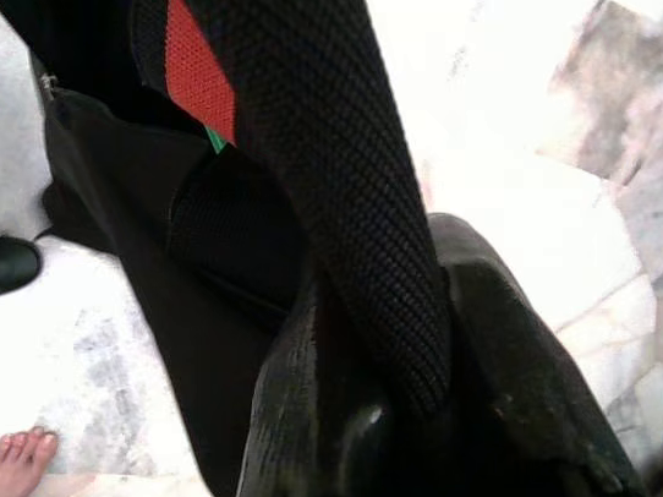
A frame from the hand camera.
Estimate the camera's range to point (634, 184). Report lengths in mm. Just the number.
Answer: 1015
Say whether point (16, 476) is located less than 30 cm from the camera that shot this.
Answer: No.
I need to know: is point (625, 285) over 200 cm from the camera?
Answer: No.
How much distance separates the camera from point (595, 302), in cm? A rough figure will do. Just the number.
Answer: 103
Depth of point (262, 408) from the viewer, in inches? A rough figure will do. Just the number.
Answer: 2
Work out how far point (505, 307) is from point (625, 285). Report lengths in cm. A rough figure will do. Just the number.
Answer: 116
